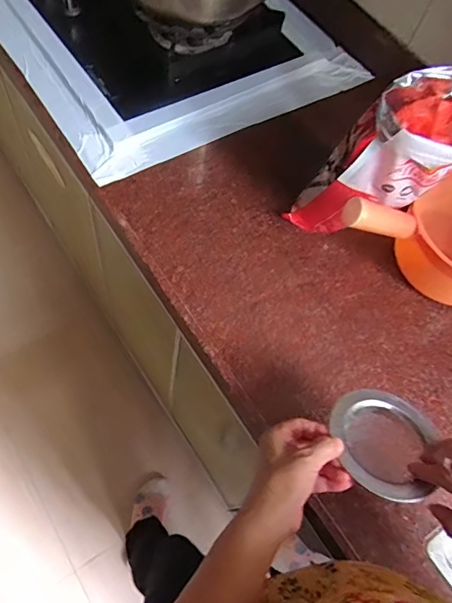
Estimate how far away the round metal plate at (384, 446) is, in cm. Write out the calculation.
Edge pixels: (385, 391), (385, 499)
True size ≈ 10.2 cm
Size in the image = 499 - 391 = 108 px
Focal length ≈ 470 px
Depth = focal length × true size / size in the image = 470 × 10.2 / 108 = 44.4 cm
